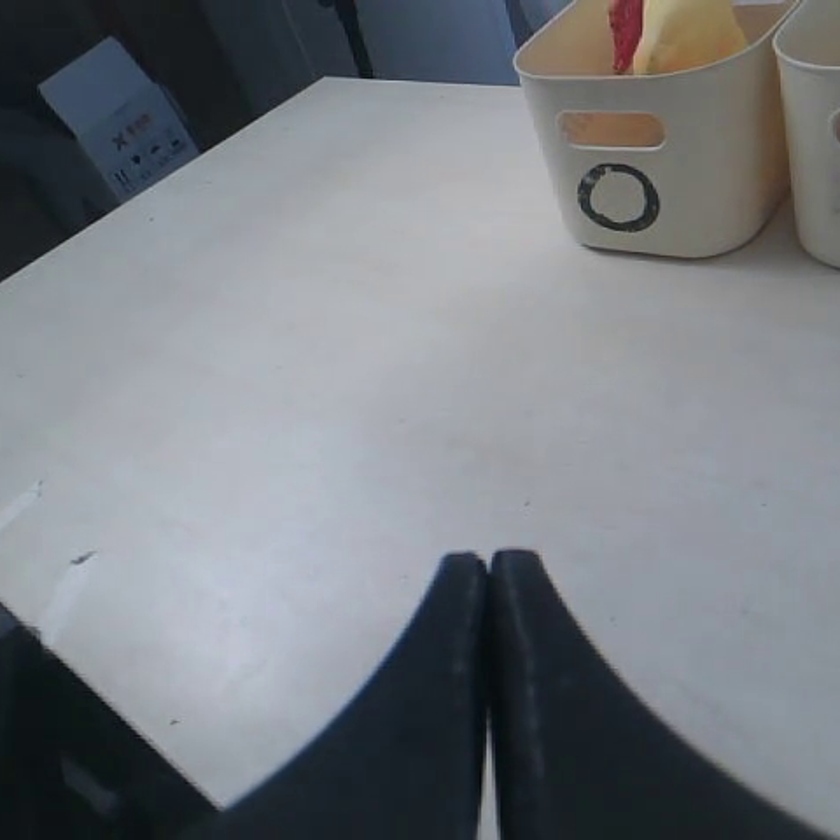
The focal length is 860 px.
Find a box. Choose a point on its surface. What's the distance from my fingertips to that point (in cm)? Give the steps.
Where the fingertips would meet: at (484, 614), depth ≈ 12.0 cm
Box: at (119, 114), depth ≈ 165.5 cm
Ahead = object depth - fingertip depth = 165.5 - 12.0 = 153.5 cm
Right of the fingertips ≈ -70.1 cm
Down from the fingertips ≈ -54.7 cm
Distance = √(ahead² + right² + down²) = √(153.5² + (-70.1)² + (-54.7)²) = 177.4 cm
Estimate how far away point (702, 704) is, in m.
0.37
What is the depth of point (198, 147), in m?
1.80
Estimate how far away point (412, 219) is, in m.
0.78
